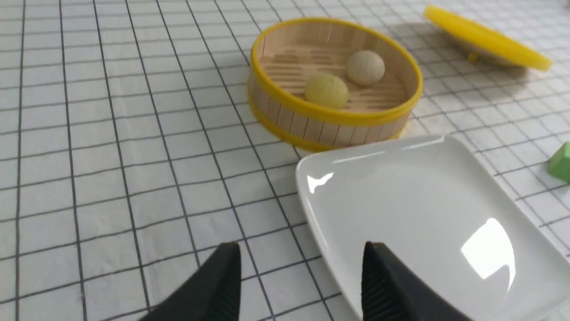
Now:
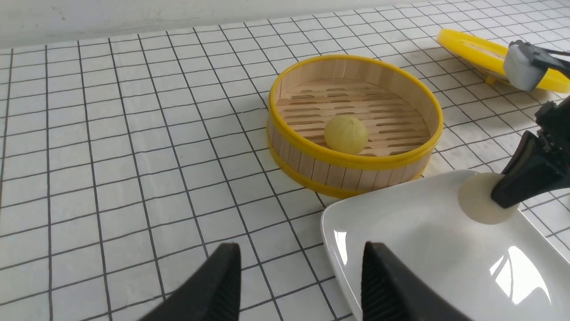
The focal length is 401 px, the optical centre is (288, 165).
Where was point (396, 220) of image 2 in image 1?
[369, 177]
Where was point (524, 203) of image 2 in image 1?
[496, 169]
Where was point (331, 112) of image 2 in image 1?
[314, 72]
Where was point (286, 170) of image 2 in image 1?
[264, 124]
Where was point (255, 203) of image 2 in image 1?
[232, 152]
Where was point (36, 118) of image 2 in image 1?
[10, 57]
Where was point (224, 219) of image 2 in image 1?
[199, 164]
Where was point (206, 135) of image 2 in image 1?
[186, 86]
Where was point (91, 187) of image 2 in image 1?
[64, 125]
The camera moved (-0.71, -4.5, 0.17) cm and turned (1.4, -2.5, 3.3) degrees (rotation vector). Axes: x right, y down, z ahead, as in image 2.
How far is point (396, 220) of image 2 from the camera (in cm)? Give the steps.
Match in image 1: (369, 177)
Lens distortion: small
With the camera's turn undone = (369, 177) rotated by (-1.4, 2.5, -3.3) degrees = (388, 182)
Disparity in y = 182 − 220 = -38 px
Pixels from centre = 182 − 165 = 17 px
Depth = (focal length × move down − pixels from centre × move ahead) ÷ disparity = (401 × (-4.5) − 17 × 0.17) ÷ (-38) = (-1804.5 − 2.89) ÷ (-38) = -1807.39 ÷ (-38) = 47.6 cm
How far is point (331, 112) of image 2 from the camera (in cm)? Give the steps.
Match in image 1: (314, 72)
Lens distortion: small
With the camera's turn undone = (314, 72) rotated by (-1.4, 2.5, -3.3) degrees = (326, 80)
Disparity in y = 80 − 112 = -32 px
Pixels from centre = 80 − 165 = -85 px
Depth = (focal length × move down − pixels from centre × move ahead) ÷ disparity = (401 × (-4.5) − (-85) × 0.17) ÷ (-32) = (-1804.5 − (-14.45)) ÷ (-32) = -1790.05 ÷ (-32) = 55.9 cm
